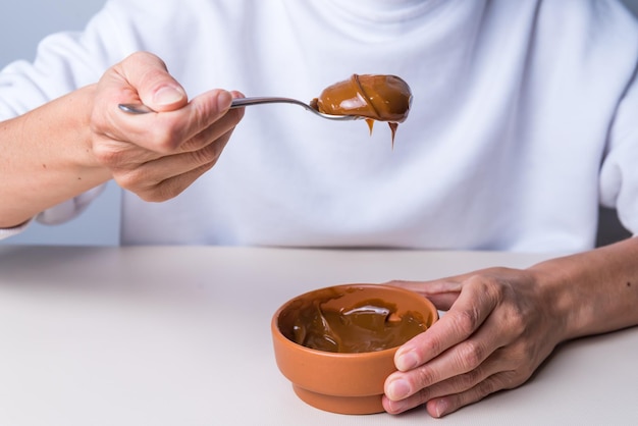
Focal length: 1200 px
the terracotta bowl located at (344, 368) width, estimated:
10 centimeters
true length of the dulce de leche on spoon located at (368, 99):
7 centimeters
